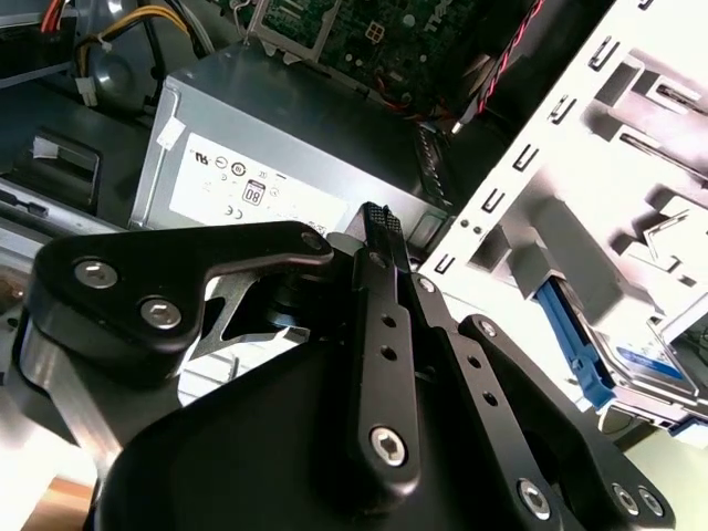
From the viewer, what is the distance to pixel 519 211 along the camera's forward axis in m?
0.377

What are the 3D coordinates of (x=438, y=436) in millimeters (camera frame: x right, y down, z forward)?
(16, 32, 81)

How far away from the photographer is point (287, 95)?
235 millimetres

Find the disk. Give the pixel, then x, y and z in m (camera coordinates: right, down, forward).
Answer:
[647,358], at (0.217, 0.070, 0.318)

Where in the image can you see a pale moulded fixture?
[620,145]

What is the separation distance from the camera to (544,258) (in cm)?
37.3

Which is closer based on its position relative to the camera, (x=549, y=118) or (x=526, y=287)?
(x=549, y=118)

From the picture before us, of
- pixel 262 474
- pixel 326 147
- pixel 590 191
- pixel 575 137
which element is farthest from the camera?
pixel 590 191

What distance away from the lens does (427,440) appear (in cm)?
7.9

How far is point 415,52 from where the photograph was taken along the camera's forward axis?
297 millimetres

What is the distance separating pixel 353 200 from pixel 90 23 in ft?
0.810

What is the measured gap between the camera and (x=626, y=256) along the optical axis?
0.390 meters

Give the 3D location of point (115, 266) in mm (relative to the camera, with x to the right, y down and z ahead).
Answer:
(-42, 0, 76)

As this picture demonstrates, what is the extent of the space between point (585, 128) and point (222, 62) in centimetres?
27.1

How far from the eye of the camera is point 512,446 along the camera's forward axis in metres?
0.075

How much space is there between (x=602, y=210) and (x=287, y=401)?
37.9 centimetres

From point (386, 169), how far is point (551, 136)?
77 millimetres

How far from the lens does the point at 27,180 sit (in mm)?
205

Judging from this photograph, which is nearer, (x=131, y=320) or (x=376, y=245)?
(x=131, y=320)
